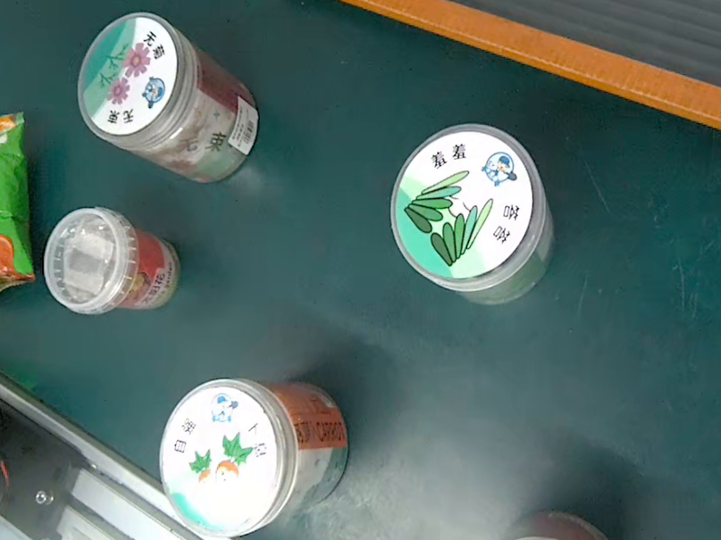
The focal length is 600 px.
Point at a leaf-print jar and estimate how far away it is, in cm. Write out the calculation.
Location: (163, 103)
Opposite edges: (129, 150), (205, 53)
Size in pixels = sqrt((205 - 129)^2 + (150 - 53)^2) = 123 px
Actual size: about 7.9 cm
Distance from the camera = focal length * actual size / size in pixels = 600 * 7.9 / 123 = 38.5 cm
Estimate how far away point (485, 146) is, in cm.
32.5
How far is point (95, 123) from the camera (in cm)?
39.9
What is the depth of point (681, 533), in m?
0.355
